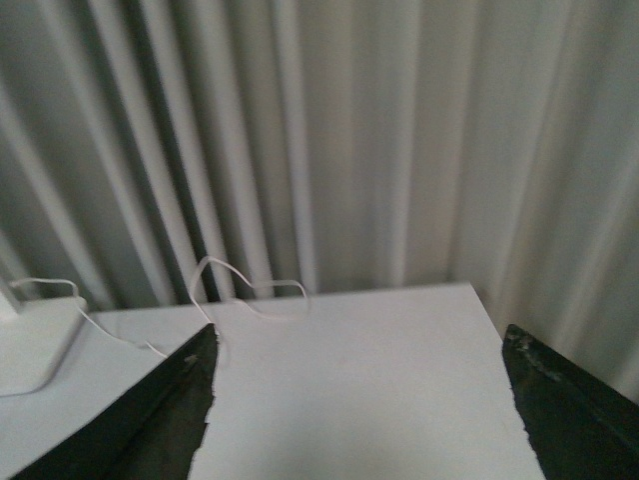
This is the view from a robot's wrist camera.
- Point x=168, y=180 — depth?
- about 50.9 centimeters
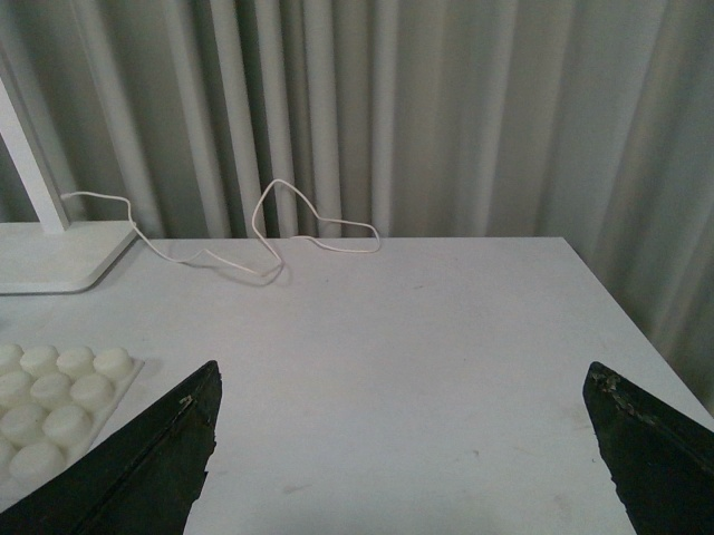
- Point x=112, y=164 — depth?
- about 60.4 centimeters
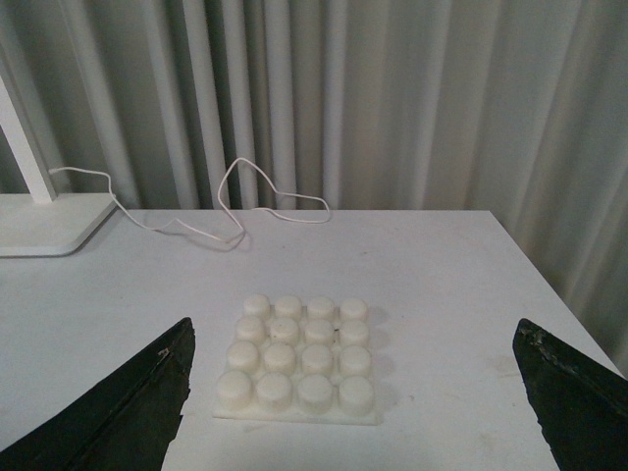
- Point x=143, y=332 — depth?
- about 37.6 centimeters
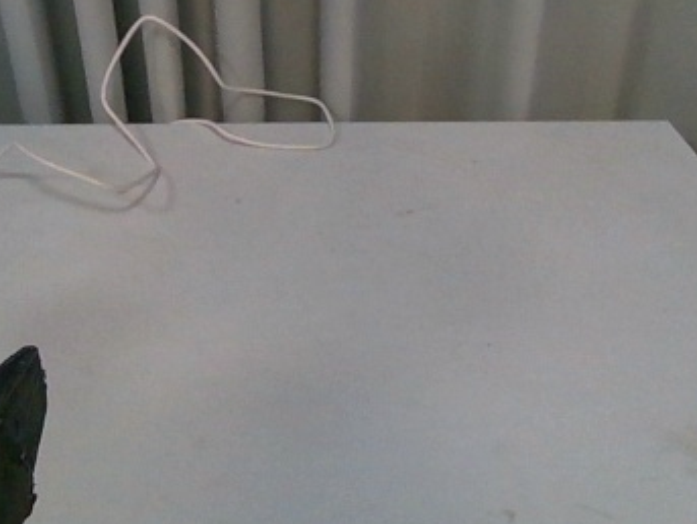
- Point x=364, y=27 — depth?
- about 58.7 centimeters
